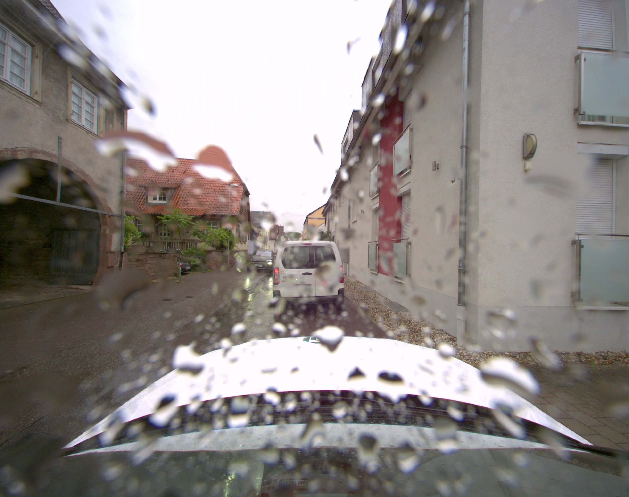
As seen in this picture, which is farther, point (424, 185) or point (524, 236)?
point (424, 185)

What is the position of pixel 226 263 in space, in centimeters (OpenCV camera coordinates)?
(-697, 123, 1782)

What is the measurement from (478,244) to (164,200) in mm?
24527

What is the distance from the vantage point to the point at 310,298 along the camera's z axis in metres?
5.53

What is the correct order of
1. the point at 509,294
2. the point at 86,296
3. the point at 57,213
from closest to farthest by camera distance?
the point at 509,294 → the point at 86,296 → the point at 57,213

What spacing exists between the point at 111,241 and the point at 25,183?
10.9ft

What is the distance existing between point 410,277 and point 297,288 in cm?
284

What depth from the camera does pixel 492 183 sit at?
146 inches

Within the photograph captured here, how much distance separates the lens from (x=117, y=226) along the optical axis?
8.77 meters

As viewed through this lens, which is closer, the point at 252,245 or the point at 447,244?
the point at 447,244

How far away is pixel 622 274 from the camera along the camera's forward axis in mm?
3828

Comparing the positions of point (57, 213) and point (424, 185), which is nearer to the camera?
point (424, 185)

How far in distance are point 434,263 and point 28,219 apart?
12.9 metres

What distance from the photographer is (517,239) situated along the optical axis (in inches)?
147

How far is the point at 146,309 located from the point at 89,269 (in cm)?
445

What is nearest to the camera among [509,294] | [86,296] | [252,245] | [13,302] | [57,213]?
[509,294]

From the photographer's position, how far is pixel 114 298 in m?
6.94

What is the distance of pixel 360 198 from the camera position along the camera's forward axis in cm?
1149

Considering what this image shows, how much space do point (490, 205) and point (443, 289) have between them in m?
1.68

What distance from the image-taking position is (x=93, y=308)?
5740 mm

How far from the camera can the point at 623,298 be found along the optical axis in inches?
149

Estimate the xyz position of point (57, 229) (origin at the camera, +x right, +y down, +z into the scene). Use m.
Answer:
(-8.99, -0.61, 8.08)

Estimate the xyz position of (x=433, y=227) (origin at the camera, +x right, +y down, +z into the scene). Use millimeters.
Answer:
(2394, -415, 4928)
